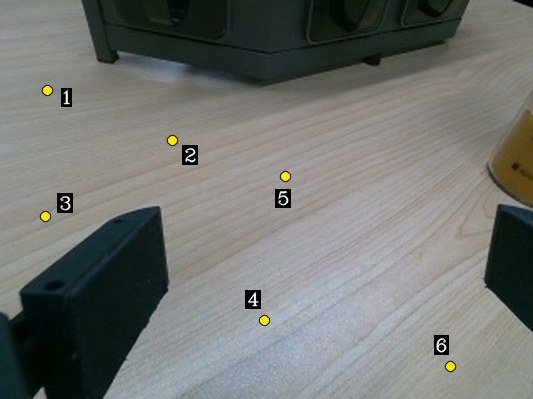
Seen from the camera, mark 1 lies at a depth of 9.8 inches.
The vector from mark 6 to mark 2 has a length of 7.2 inches.
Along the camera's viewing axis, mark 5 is 8.1 inches out.
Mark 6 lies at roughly 5.2 inches from the camera.
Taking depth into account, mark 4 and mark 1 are 8.5 inches apart.
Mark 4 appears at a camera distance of 5.6 inches.
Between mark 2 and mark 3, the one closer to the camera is mark 3.
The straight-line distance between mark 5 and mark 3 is 4.7 inches.
